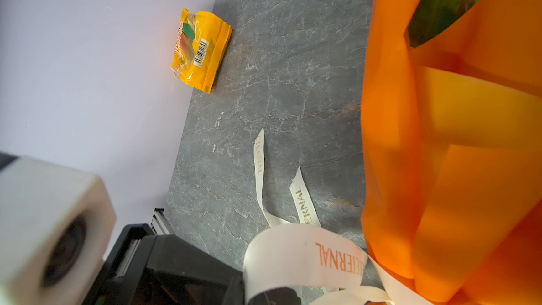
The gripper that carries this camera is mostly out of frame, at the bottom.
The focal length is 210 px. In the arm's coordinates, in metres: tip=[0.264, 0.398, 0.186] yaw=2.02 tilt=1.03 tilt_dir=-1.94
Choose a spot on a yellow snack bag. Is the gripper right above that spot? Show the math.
Yellow snack bag: at (204, 33)
Spot straight below the gripper: (242, 287)
Error right in the image ~ -0.233 m
Error up in the image ~ 0.351 m
Image right, in the arm's axes = (cos(yaw), sin(yaw)) = (cos(2.02), sin(2.02)) = (-0.434, 0.901)
Image up, in the arm's axes = (-sin(yaw), cos(yaw)) = (-0.901, -0.434)
Move = error right * image right + error up * image up = -0.233 * (-0.434, 0.901) + 0.351 * (-0.901, -0.434) = (-0.215, -0.362) m
Goal = tip + move = (0.264, 0.398) + (-0.215, -0.362) = (0.049, 0.036) m
Distance to move = sqrt((-0.215)**2 + (-0.362)**2) = 0.421 m
Lined up (within 0.02 m)? 0.421 >= 0.02, so no
